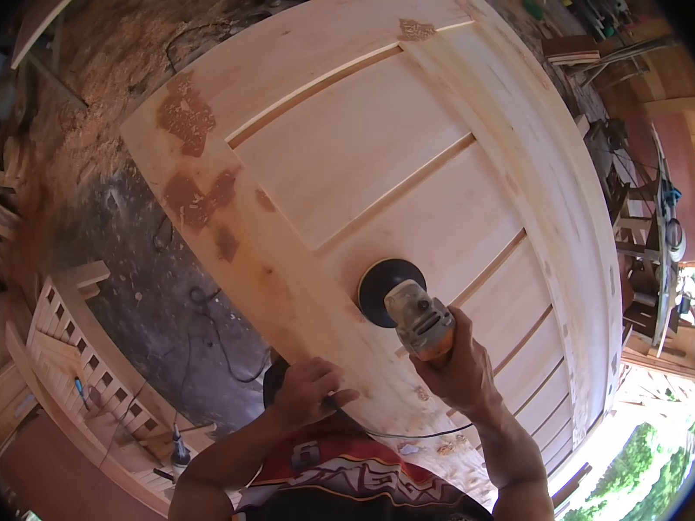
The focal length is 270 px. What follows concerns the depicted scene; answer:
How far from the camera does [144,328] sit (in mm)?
1129

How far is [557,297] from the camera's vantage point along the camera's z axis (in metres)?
0.479

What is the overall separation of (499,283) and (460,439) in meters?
0.369

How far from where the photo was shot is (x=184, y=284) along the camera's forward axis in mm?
1146

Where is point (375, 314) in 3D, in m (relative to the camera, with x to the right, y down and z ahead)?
(0.044, 0.084, 0.414)

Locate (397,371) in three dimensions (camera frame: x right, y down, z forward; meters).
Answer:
(0.086, 0.190, 0.425)

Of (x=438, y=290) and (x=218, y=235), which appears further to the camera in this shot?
(x=438, y=290)

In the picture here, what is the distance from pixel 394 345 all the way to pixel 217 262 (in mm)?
301

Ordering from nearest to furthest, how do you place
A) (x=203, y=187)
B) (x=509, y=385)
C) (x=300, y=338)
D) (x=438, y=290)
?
1. (x=203, y=187)
2. (x=300, y=338)
3. (x=438, y=290)
4. (x=509, y=385)

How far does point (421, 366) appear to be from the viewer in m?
0.327

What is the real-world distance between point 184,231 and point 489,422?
0.495 meters

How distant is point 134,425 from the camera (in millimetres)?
729

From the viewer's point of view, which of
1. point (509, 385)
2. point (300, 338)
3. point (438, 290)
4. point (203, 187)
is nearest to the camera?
point (203, 187)

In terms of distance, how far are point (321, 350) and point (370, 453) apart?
209mm

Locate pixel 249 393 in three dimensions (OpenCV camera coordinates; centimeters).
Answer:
(-57.7, 79.2, 136.6)

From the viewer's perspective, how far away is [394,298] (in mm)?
327

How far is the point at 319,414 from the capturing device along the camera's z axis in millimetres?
320

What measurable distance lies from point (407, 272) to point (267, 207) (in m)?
0.231

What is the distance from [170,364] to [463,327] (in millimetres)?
1463

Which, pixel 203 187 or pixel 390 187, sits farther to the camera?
pixel 390 187

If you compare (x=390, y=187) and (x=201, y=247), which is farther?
(x=390, y=187)

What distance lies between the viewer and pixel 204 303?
117.0 cm

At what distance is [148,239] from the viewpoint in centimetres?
109.2
